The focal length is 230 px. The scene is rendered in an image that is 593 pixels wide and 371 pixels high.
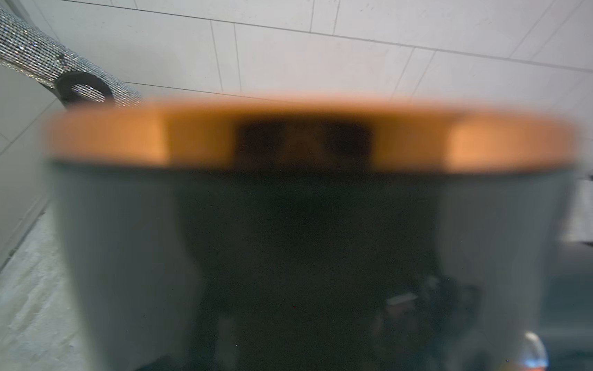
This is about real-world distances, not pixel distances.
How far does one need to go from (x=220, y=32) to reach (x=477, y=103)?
1.665 feet

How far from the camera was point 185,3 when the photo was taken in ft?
1.316

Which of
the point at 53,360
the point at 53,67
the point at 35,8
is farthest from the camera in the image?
the point at 35,8

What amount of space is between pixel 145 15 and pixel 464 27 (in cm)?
53.1

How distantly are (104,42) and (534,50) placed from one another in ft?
2.497

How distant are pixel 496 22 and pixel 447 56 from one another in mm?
70

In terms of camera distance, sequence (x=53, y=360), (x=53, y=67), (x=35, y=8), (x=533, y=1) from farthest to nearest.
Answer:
(x=35, y=8), (x=533, y=1), (x=53, y=360), (x=53, y=67)

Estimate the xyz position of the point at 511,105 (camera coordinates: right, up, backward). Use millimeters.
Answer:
(423, 147, -458)

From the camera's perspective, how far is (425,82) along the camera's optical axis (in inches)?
17.63

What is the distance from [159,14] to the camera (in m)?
0.411

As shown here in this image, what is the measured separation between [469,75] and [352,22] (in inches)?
9.22

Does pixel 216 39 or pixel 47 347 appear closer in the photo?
pixel 47 347

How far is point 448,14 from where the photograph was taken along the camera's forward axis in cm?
36.5

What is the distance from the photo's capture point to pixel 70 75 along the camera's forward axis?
0.224 metres

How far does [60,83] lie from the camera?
0.222 meters

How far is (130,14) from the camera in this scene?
41.4cm

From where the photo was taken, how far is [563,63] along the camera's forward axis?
1.287 ft

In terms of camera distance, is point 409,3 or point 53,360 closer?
point 53,360

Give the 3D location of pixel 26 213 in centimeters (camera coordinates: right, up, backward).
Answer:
(-44.6, -4.3, -38.5)

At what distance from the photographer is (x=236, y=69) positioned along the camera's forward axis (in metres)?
0.470

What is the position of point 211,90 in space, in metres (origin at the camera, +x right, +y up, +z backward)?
(-0.185, 0.194, -0.516)

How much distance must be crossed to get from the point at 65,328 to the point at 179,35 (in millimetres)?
453

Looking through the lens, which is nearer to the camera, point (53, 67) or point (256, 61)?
point (53, 67)
